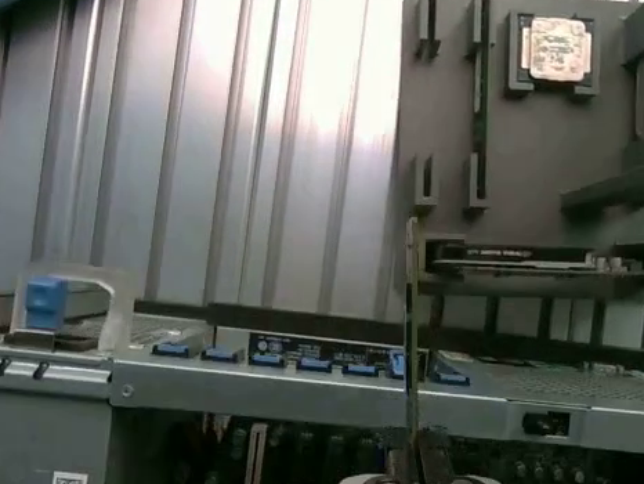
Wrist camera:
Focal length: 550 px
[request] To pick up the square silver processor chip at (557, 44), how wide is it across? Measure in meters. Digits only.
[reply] 0.049
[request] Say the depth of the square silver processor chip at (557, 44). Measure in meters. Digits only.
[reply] 0.374
